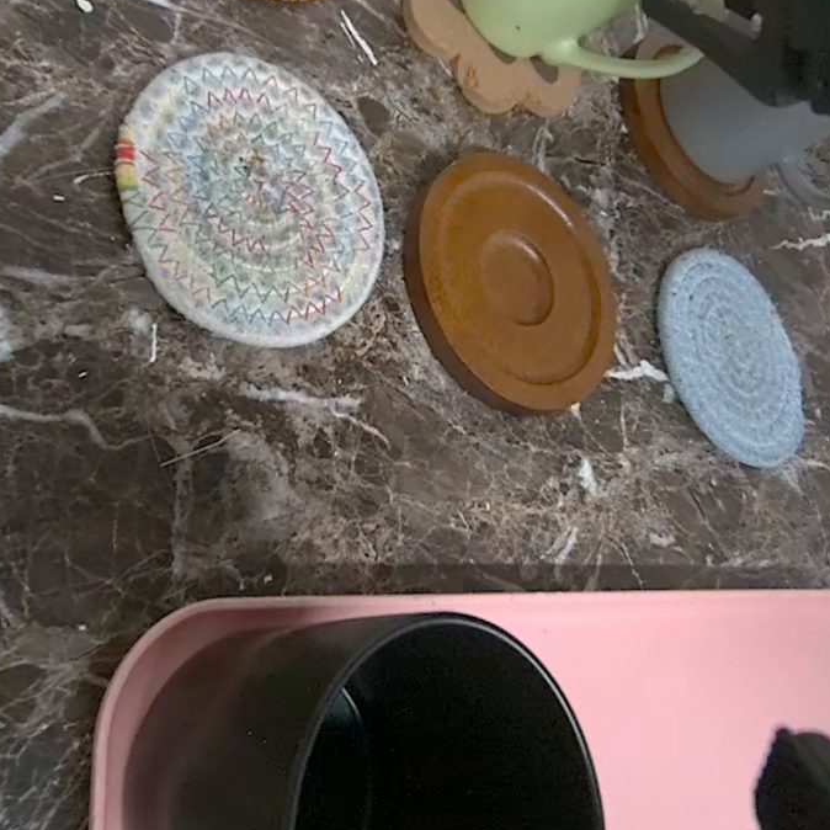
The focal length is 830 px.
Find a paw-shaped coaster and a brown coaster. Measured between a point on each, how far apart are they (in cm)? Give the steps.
Paw-shaped coaster: at (500, 79), depth ~ 39.4 cm
Brown coaster: at (507, 269), depth ~ 35.7 cm
Difference across the image ~ 8.6 cm
Depth difference = 39.4 - 35.7 = 3.7 cm
Straight-line distance = sqrt(difference across the image**2 + depth difference**2) = sqrt(8.6**2 + 3.7**2) = 9.4 cm
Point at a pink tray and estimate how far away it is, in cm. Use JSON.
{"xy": [688, 674], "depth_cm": 34.1}
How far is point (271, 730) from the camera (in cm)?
16.9
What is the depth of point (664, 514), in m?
0.368
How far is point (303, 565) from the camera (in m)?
0.273
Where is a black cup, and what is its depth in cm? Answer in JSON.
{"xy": [360, 766], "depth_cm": 25.1}
